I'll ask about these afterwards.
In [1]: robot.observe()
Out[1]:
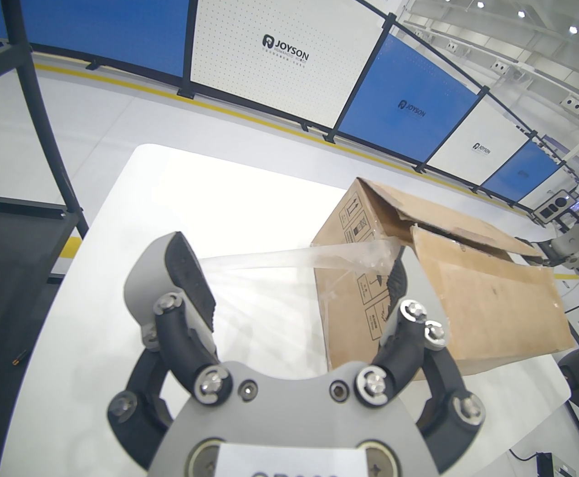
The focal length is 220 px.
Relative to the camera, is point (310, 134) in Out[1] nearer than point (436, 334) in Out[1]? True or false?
false

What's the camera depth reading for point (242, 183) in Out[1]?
462 millimeters

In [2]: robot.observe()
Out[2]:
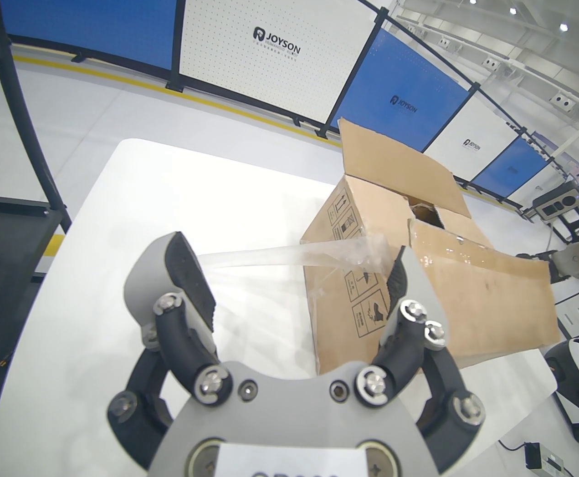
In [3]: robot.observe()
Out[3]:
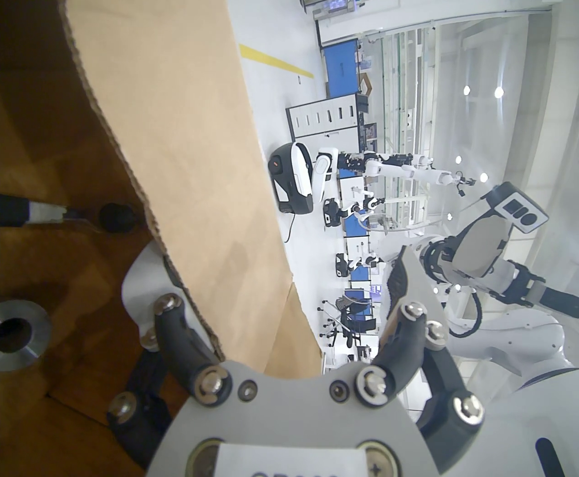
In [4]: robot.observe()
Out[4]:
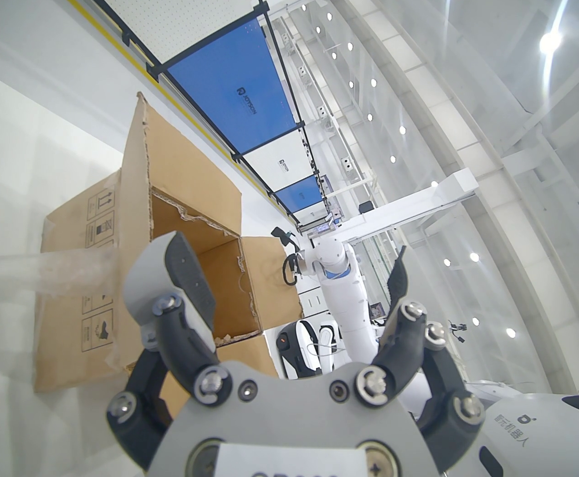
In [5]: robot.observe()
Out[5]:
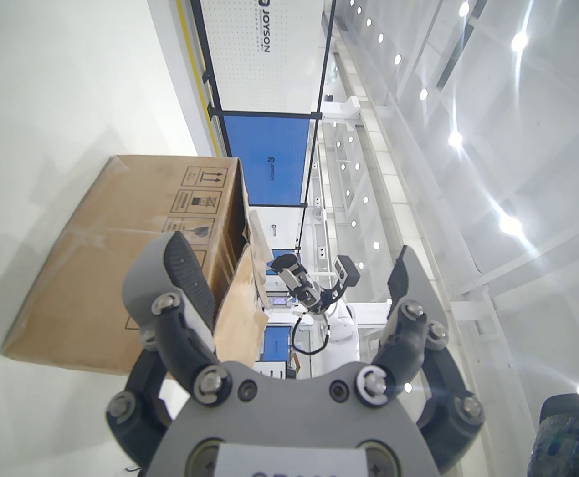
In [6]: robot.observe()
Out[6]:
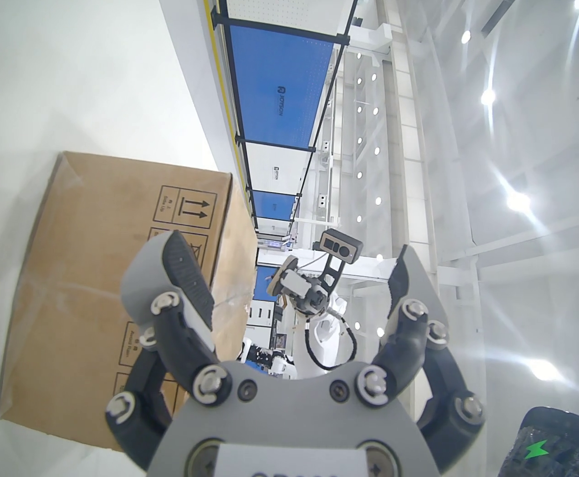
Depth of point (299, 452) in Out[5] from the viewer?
46 millimeters

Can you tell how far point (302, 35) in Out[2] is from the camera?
1709 millimeters

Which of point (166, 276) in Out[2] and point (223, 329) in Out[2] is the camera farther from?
point (223, 329) in Out[2]

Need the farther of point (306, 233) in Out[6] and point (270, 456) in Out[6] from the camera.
point (306, 233) in Out[6]

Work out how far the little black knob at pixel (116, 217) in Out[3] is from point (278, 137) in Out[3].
2542 millimeters

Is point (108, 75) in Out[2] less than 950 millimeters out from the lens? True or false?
false

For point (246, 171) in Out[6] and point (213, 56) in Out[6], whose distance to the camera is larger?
point (246, 171) in Out[6]

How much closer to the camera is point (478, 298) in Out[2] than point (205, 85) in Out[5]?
1844 millimeters

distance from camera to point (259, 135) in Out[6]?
2940 millimeters

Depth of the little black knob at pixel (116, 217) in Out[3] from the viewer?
185 millimeters

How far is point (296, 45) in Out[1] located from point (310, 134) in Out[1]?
786 millimeters

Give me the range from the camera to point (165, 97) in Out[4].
1987 millimeters

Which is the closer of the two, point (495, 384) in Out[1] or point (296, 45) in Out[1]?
point (495, 384) in Out[1]

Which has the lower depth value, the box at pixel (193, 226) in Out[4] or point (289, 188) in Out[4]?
the box at pixel (193, 226) in Out[4]

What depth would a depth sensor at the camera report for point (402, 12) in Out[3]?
4013 millimeters

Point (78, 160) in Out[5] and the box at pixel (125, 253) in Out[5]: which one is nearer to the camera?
the box at pixel (125, 253) in Out[5]

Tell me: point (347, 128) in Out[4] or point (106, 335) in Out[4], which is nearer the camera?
point (106, 335) in Out[4]

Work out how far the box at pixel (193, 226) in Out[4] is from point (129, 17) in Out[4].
2209 millimeters

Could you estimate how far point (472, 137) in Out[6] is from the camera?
4036 millimeters

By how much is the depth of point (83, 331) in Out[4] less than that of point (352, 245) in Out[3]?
6054 millimeters

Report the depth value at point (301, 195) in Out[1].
515 millimeters

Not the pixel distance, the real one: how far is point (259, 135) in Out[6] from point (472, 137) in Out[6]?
4224 millimeters

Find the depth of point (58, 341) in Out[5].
156 millimeters

